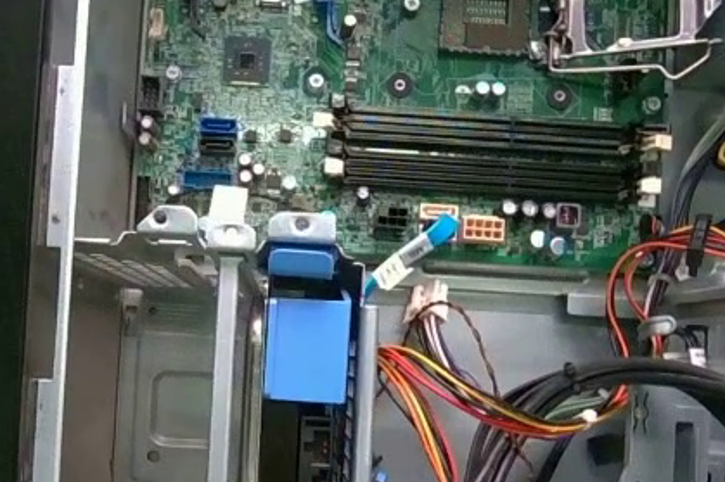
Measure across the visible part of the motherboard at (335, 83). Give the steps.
True size ≈ 24.1 cm
Edges: (142, 78), (664, 92)
Apparent size = √((664 - 142)² + (92 - 78)²) = 522 px
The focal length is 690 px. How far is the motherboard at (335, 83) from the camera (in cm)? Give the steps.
Depth = focal length · true size / apparent size = 690 · 24.1 / 522 = 31.9 cm
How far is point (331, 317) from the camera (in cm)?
17.4
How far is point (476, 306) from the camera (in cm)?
32.4
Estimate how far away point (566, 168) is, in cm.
30.9
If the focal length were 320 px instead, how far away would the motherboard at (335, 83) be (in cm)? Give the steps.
Depth = focal length · true size / apparent size = 320 · 24.1 / 522 = 14.8 cm
